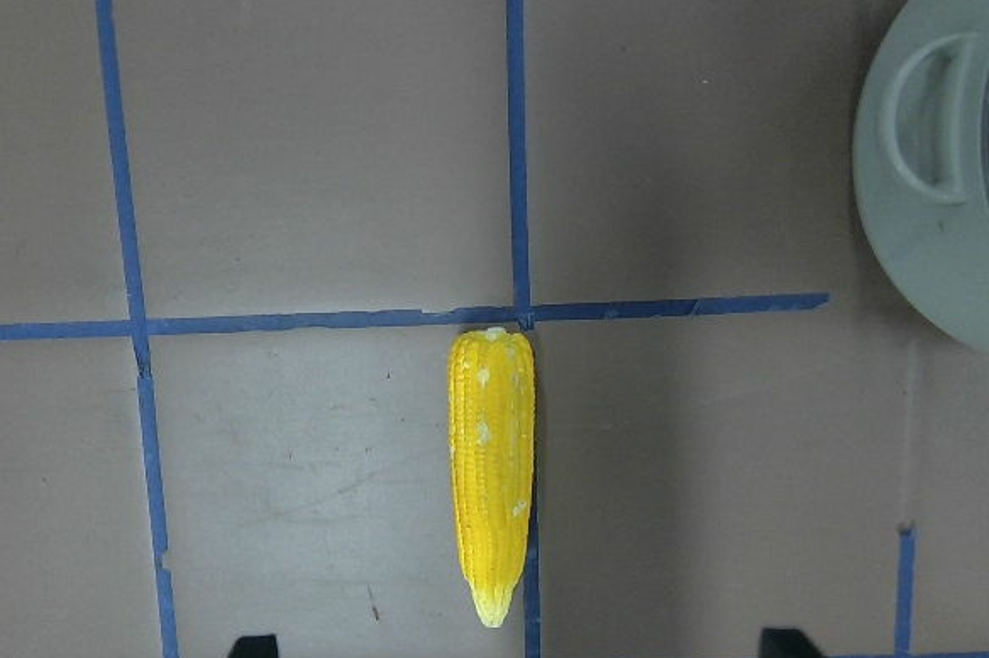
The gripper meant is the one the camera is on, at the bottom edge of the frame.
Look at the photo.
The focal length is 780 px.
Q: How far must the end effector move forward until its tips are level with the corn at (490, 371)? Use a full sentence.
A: The forward distance from the fingertips along the tool axis to the corn is 0.276 m.
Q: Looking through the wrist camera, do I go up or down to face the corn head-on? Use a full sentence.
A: In this camera frame, the fingers aim at the corn once they move up.
